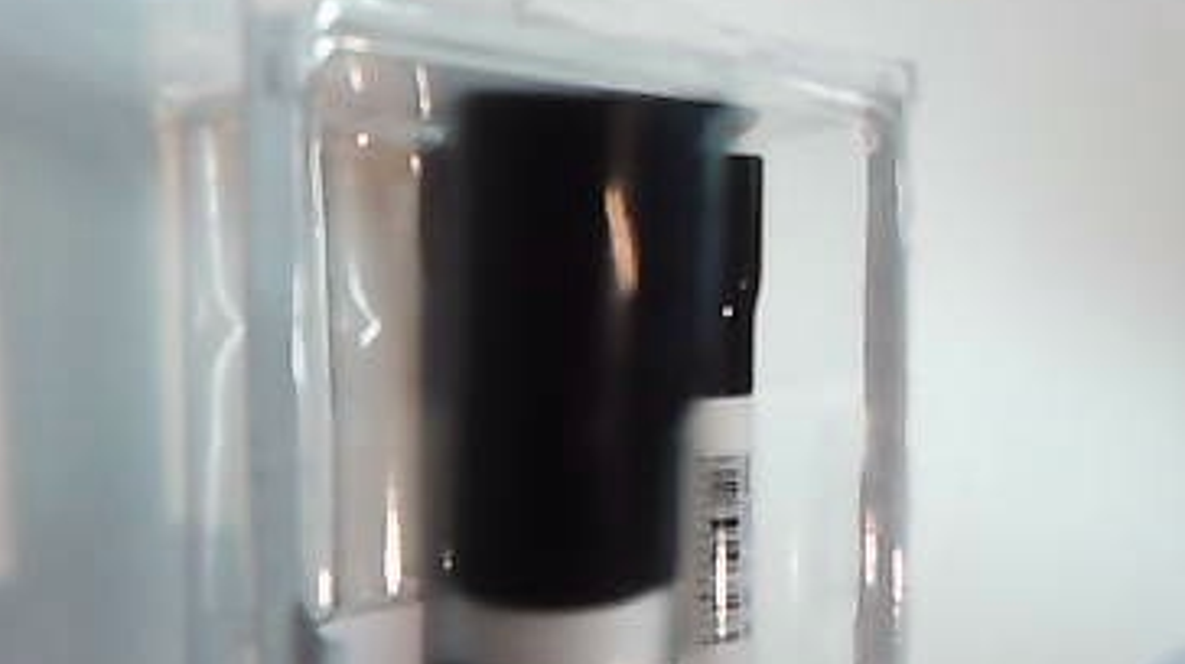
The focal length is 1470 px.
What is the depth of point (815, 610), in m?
0.23
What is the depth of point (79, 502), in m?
0.14
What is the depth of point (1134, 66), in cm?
32.2
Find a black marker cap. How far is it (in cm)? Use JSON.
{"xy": [571, 200], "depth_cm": 16.1}
